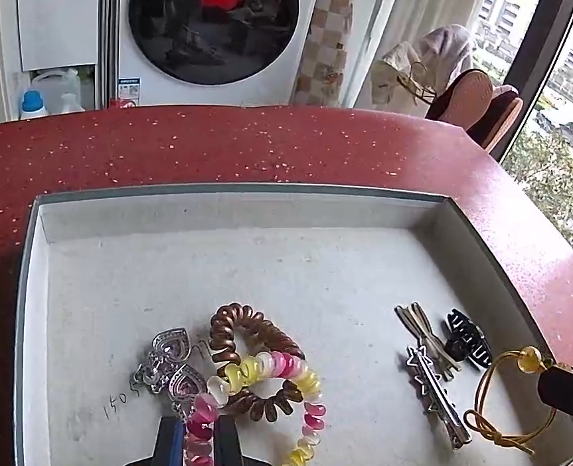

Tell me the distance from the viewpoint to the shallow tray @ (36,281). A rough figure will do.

17 cm from the camera.

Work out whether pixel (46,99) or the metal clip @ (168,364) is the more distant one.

Pixel (46,99), it's more distant.

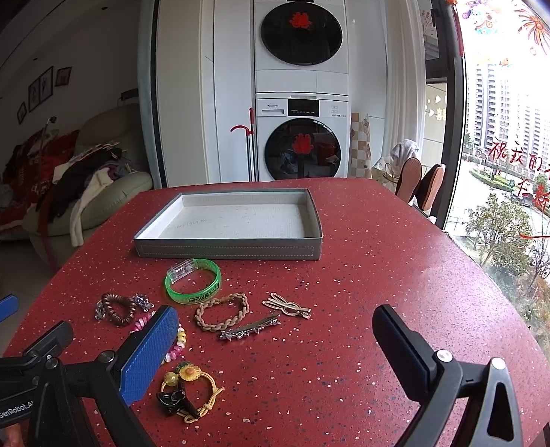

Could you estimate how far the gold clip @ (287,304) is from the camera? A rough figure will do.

Close to 24 cm.

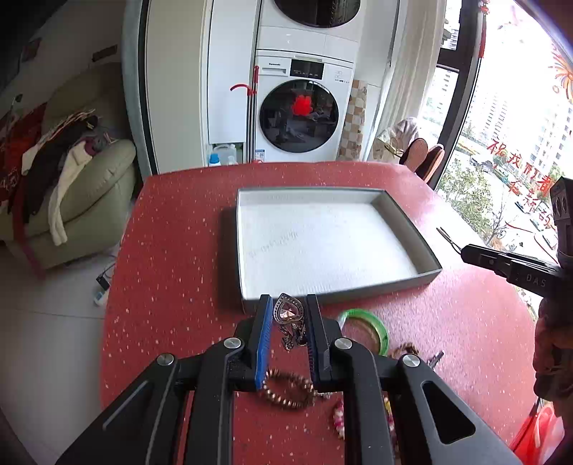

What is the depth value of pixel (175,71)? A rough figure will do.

I'd estimate 62 cm.

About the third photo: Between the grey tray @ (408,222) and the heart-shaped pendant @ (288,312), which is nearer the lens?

Should be the heart-shaped pendant.

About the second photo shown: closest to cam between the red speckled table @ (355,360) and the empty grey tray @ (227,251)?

Should be the red speckled table.

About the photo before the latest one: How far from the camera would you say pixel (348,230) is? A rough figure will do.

Maybe 39 cm.

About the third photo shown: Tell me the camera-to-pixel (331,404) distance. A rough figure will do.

I'd estimate 18 cm.

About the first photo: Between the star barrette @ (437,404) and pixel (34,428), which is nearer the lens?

I'd say pixel (34,428).

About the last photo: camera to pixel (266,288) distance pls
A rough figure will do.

Pixel (266,288) sits about 27 cm away.

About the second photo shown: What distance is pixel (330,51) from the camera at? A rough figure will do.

It's roughly 109 cm from the lens.

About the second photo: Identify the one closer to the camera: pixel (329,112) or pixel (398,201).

Pixel (398,201), it seems.

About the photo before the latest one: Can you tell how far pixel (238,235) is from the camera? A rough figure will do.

Maybe 38 cm.

